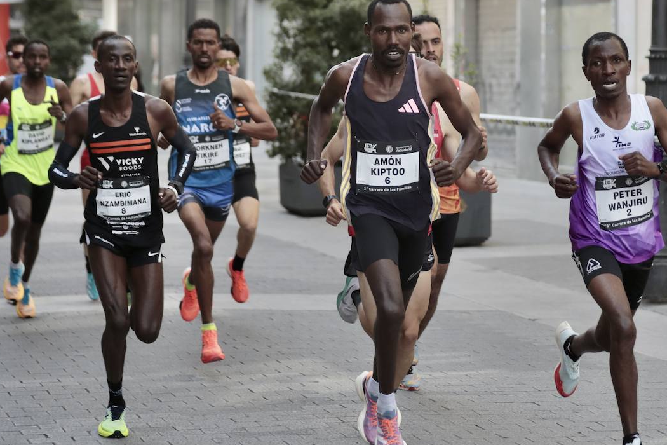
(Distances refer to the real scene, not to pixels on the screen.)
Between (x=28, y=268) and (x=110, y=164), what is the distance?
11.7 ft

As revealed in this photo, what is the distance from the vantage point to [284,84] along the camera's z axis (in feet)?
54.4

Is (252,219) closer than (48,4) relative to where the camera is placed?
Yes

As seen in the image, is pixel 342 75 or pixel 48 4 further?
pixel 48 4

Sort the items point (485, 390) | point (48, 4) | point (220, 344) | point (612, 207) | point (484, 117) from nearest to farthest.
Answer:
1. point (612, 207)
2. point (485, 390)
3. point (220, 344)
4. point (484, 117)
5. point (48, 4)

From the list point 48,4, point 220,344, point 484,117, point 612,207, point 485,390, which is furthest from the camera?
point 48,4

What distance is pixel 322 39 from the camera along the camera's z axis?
1649 centimetres

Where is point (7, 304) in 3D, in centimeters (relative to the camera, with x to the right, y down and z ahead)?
(-237, 60, 1009)

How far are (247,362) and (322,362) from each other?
1.41 feet

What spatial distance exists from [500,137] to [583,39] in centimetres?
269

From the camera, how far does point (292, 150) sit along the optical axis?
54.9 ft

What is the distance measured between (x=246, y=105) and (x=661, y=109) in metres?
3.62

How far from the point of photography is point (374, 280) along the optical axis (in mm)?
5654

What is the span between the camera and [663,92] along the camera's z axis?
10.1 meters

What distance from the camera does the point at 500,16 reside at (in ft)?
74.0

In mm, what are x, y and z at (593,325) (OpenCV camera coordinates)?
(1730, 682, 9159)

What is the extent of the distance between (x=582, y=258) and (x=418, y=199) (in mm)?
735

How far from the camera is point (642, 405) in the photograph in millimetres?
6818

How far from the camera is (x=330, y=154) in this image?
21.5 feet

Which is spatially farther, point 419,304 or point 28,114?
point 28,114

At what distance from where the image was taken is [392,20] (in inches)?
223

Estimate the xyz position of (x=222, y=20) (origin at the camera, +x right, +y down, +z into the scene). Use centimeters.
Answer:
(-308, -559, 3822)

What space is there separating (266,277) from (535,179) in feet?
34.4
